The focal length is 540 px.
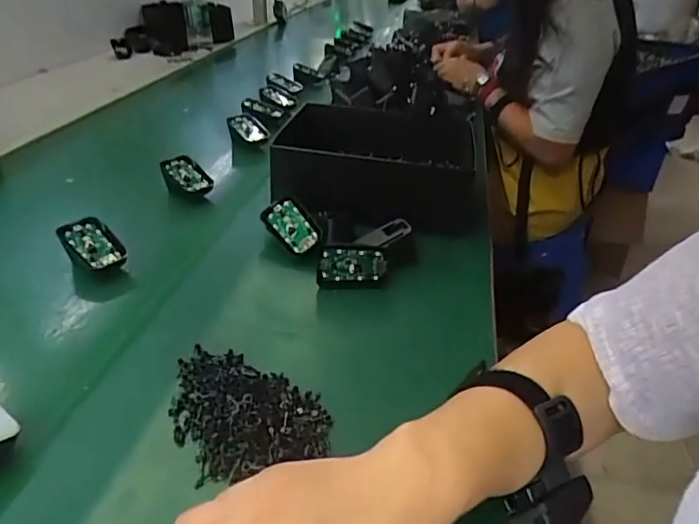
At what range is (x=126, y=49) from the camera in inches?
46.92

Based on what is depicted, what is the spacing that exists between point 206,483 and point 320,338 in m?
0.197

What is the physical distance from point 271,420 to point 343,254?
0.629 ft

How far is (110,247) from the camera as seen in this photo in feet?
1.760

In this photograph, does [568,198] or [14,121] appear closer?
[568,198]

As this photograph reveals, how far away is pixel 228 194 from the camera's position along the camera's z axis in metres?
0.722

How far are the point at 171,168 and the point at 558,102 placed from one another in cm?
63.8

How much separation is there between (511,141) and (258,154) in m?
0.499

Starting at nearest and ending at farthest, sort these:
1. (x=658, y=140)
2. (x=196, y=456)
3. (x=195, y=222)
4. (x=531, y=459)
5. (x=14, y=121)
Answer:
(x=531, y=459) < (x=196, y=456) < (x=195, y=222) < (x=14, y=121) < (x=658, y=140)

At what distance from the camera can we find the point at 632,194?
1.451 metres

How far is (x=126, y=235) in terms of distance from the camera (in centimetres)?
97.8

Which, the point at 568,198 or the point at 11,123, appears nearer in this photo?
the point at 568,198

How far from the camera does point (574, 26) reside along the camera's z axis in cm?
84.9

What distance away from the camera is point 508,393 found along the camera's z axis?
0.305 metres

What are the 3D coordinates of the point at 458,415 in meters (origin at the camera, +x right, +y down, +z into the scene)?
(0.060, 0.085, 0.297)

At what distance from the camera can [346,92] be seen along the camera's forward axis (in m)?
0.869

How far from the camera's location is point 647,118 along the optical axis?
4.276 feet

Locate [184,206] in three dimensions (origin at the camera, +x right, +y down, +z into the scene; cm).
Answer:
(-20.6, -7.0, 67.4)

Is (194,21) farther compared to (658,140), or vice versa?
(658,140)

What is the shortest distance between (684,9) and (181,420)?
8.606 ft

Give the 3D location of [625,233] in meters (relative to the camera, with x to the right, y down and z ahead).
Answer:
(0.787, -0.082, 1.544)

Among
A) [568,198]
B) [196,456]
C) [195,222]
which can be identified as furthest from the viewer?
[568,198]

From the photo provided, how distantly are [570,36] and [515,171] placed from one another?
0.945ft
